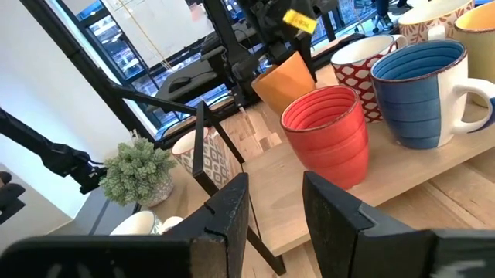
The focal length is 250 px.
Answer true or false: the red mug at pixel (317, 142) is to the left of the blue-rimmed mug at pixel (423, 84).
true

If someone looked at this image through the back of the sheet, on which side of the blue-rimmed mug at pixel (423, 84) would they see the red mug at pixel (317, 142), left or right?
right

